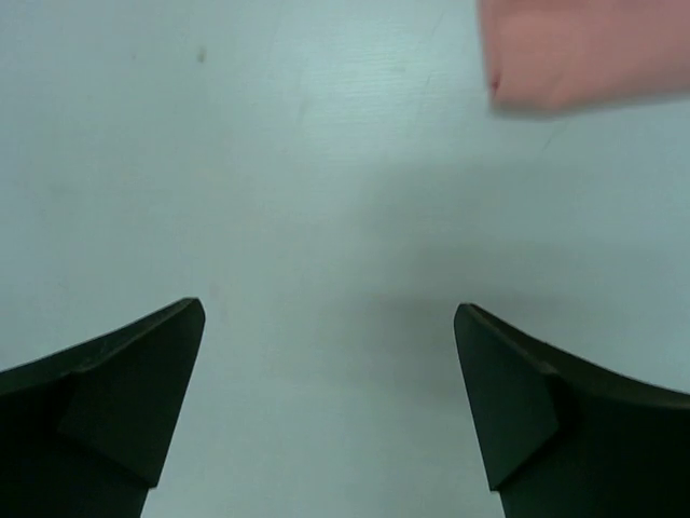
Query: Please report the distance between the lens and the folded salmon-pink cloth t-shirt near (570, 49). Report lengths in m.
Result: 0.255 metres
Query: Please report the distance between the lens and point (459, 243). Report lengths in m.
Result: 0.303 metres
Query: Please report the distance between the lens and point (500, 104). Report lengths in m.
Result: 0.278 metres
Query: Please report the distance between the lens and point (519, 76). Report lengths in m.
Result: 0.268 metres
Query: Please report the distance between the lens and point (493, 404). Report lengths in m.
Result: 0.110 metres
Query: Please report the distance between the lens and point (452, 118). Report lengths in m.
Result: 0.286 metres
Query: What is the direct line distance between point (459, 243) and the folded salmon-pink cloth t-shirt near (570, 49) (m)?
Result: 0.138 metres
